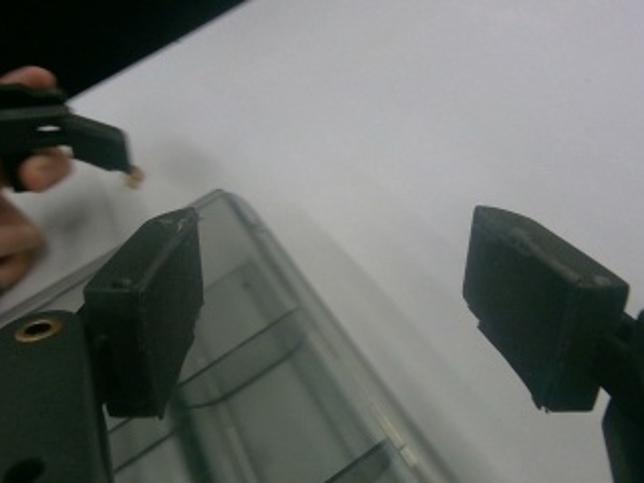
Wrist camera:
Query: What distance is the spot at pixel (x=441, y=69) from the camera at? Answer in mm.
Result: Roughly 286mm from the viewpoint.
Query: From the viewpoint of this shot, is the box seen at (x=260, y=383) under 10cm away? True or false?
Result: False
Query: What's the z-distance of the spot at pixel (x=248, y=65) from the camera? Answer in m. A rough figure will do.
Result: Approximately 0.35m.
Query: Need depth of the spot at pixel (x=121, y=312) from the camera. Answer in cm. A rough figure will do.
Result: Depth: 7cm.
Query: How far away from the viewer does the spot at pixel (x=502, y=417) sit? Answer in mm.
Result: It's 151mm away.
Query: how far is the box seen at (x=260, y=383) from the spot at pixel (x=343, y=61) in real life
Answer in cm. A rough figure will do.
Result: Around 24cm.
